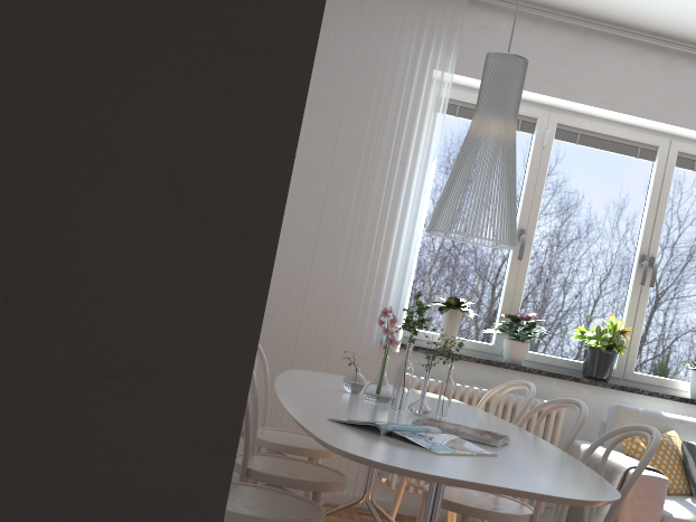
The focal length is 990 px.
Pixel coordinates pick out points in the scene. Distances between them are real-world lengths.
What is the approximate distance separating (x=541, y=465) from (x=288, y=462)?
110 centimetres

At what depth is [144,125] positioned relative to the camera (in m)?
0.68

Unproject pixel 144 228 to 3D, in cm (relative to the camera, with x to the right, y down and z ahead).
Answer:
(-14, -2, 68)

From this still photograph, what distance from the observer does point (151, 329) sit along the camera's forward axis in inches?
26.5

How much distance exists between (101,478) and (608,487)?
6.68 feet

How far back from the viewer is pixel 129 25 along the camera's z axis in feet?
2.22

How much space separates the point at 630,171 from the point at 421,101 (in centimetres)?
140

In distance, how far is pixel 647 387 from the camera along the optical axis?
5831 mm

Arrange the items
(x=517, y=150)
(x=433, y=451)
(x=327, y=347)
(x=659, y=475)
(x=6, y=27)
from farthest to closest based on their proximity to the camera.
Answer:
(x=517, y=150)
(x=327, y=347)
(x=659, y=475)
(x=433, y=451)
(x=6, y=27)

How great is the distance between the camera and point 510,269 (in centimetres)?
575

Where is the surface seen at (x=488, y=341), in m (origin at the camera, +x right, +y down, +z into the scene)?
(0.82, 0.47, 5.77)

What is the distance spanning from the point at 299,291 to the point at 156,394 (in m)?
4.67

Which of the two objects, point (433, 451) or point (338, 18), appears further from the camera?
point (338, 18)

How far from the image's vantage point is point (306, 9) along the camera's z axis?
69 centimetres

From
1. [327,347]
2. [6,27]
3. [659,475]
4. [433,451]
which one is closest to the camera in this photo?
[6,27]

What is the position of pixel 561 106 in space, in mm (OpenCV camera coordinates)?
(1233, -891, 5747)

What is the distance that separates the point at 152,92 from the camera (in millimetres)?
677

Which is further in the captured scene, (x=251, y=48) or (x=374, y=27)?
(x=374, y=27)

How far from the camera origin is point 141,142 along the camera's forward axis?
2.22 ft

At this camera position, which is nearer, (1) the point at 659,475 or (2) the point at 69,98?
(2) the point at 69,98

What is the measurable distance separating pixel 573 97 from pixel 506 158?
2.71 m

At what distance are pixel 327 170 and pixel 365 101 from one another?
425 mm

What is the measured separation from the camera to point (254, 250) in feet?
2.24
